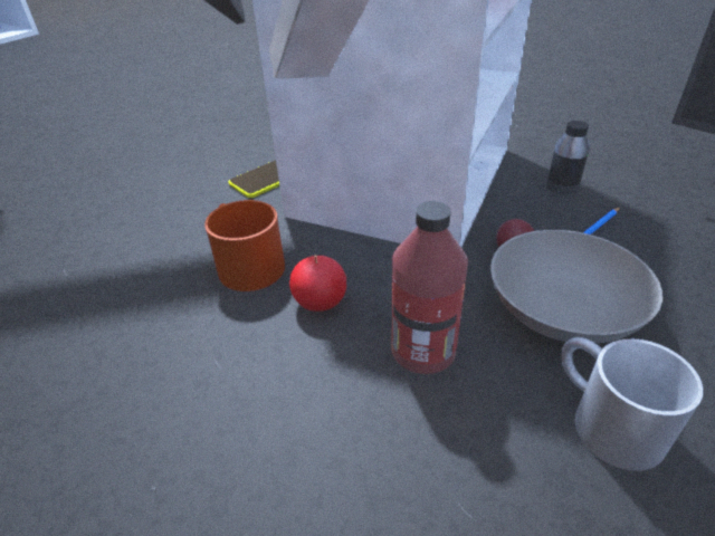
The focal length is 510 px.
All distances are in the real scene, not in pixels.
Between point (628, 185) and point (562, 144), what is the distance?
0.144 meters

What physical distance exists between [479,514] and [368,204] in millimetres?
405

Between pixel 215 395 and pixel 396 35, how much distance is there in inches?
16.51

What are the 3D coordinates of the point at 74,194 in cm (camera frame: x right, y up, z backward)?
(-46.6, 12.0, -84.0)

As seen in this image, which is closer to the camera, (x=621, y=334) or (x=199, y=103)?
(x=621, y=334)

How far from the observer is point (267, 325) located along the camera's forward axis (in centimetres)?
59.2

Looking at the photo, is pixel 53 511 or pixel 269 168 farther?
pixel 269 168

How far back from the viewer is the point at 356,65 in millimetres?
577

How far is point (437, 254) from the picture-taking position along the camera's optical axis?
447 millimetres

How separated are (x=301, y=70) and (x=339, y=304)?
0.342m

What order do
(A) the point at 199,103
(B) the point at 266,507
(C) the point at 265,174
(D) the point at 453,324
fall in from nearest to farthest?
1. (B) the point at 266,507
2. (D) the point at 453,324
3. (C) the point at 265,174
4. (A) the point at 199,103

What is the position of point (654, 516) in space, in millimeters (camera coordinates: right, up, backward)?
(239, -200, -410)

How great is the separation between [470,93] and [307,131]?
0.714 ft

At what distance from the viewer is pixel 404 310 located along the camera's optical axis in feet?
1.593

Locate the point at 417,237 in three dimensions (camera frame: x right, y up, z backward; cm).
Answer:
(5.3, 2.7, -45.3)

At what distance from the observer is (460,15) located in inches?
19.74

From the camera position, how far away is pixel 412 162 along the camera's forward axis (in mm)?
622

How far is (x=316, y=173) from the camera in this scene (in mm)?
693

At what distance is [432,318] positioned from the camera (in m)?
0.478

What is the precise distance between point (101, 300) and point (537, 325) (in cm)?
51.6

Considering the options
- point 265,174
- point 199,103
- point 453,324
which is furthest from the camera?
point 199,103

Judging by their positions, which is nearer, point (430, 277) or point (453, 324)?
point (430, 277)

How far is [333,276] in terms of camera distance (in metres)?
0.574
